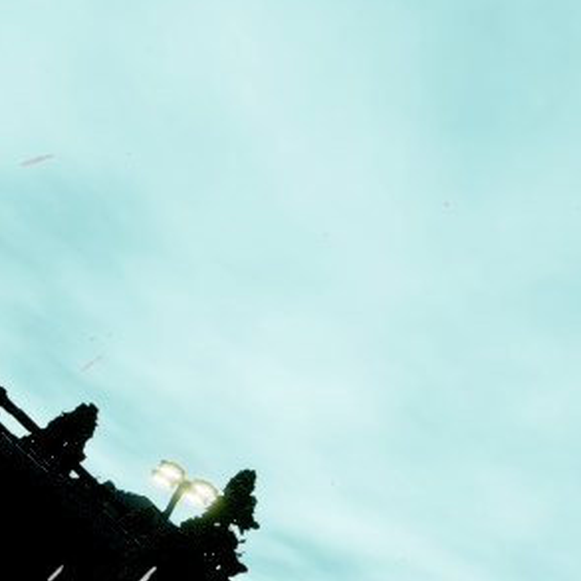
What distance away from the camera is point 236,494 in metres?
29.9

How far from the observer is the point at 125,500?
44.5m

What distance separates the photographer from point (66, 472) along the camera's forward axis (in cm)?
3432

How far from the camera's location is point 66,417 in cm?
3468
